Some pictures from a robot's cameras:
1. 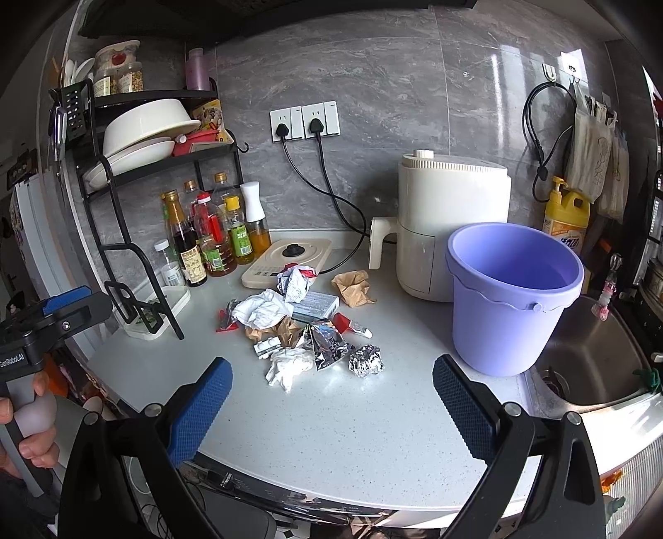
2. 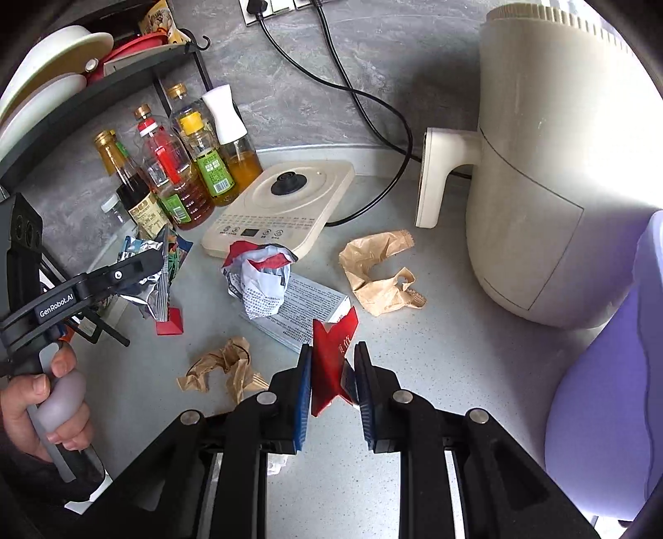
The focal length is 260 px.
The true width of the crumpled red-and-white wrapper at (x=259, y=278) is 2.5 inches.
